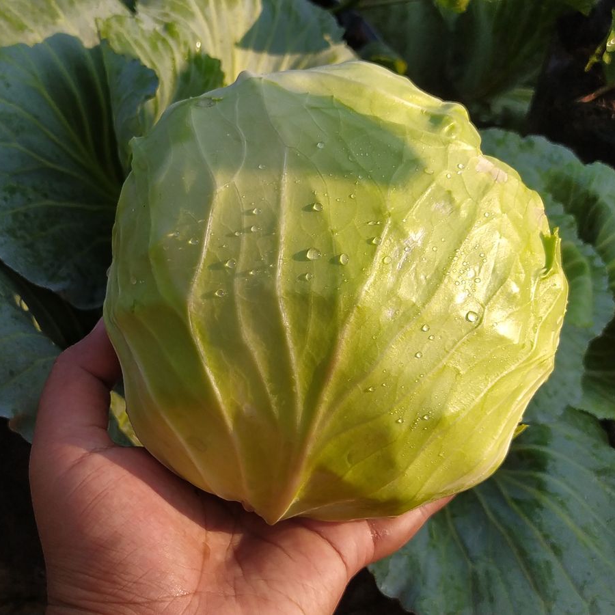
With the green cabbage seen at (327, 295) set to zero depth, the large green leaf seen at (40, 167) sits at 153 millimeters.
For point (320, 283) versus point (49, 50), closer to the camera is point (320, 283).
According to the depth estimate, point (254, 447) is 366 millimeters from the camera.
